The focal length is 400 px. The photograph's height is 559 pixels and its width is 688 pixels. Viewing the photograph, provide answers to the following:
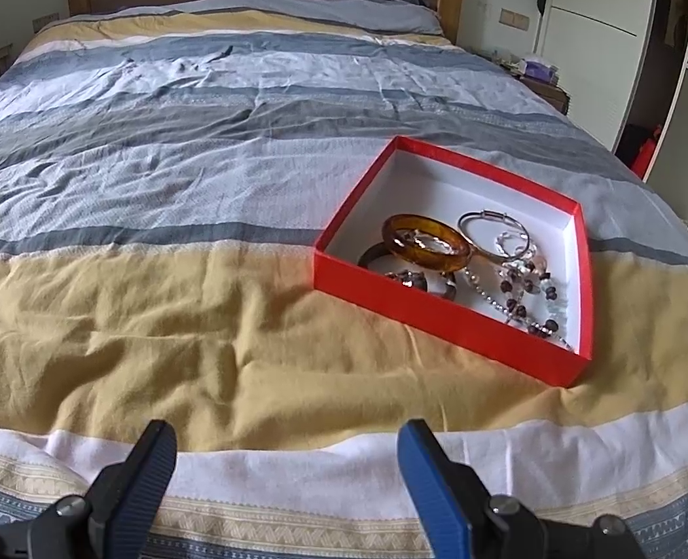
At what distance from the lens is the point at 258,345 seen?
0.25 meters

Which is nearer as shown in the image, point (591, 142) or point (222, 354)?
point (222, 354)

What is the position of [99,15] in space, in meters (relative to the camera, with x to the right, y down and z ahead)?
(-0.975, -1.184, 1.216)

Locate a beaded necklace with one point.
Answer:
[529, 291]

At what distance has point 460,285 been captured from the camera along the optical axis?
30.9 centimetres

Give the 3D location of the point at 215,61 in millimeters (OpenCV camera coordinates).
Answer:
(-281, -523, 813)

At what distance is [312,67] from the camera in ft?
2.55

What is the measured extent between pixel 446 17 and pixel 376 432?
1964 millimetres

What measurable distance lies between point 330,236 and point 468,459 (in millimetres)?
177

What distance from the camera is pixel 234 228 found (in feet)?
1.07

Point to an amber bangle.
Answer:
(428,245)

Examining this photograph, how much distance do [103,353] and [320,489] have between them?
0.510 feet

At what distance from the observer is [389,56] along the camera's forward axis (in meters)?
0.96

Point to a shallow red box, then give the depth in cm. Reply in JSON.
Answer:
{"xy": [438, 315], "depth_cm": 26.0}

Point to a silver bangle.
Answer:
(493, 226)

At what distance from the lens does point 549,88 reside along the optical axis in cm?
154.4

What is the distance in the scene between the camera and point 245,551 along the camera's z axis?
0.452 ft

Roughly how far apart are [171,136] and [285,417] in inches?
16.21

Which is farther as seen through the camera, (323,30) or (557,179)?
(323,30)

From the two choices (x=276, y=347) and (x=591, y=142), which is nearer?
(x=276, y=347)

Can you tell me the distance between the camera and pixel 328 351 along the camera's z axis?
0.25m
